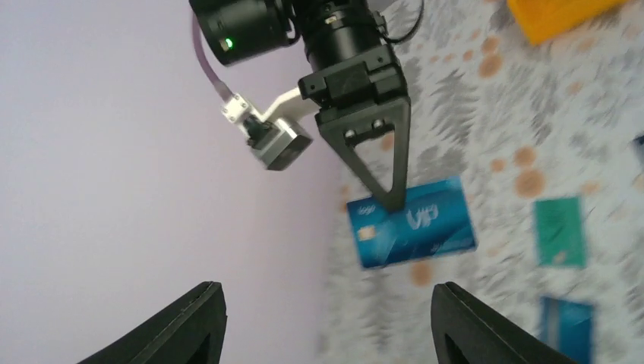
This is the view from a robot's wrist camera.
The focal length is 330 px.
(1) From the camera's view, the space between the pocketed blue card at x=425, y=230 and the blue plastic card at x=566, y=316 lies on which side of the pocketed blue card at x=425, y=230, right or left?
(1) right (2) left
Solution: (1)
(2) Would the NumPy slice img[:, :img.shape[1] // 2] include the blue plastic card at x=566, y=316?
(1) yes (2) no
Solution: (2)
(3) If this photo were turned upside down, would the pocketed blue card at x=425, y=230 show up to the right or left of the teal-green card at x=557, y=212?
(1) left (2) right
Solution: (2)
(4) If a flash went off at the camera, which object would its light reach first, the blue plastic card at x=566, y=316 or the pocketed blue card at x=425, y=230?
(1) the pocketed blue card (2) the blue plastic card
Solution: (1)
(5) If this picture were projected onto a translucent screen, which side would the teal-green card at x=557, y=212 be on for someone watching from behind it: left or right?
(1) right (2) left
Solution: (2)
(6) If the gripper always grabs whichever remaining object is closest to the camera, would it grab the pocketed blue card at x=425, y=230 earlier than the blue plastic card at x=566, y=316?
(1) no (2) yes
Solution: (2)
